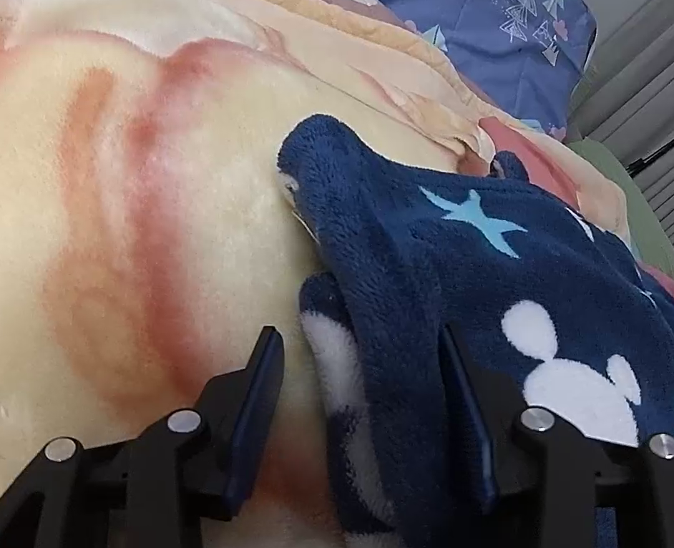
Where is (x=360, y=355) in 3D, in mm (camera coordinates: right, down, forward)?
(6, 21, 112)

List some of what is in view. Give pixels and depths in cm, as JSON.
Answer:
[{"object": "small navy fleece garment", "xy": [513, 290], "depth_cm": 15.7}]

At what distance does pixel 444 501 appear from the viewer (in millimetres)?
93

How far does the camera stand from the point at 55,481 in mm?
60

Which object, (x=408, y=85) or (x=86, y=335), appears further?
(x=408, y=85)

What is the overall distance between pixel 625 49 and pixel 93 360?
71.25 inches

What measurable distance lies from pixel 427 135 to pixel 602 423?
0.328 metres

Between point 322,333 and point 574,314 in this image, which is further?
point 574,314

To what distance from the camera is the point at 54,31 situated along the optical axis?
0.127m

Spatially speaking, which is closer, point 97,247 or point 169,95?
point 97,247

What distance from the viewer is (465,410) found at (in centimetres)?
8.8

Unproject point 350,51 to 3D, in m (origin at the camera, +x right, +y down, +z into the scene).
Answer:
(0.013, -0.240, 0.436)

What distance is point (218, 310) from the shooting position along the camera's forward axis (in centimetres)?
12.0

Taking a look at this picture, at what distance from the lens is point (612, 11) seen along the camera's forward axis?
3.827ft

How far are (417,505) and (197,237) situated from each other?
0.314ft

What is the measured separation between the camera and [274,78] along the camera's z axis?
0.222 m

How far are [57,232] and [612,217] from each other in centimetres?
92.2

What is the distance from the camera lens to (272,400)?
0.342 ft
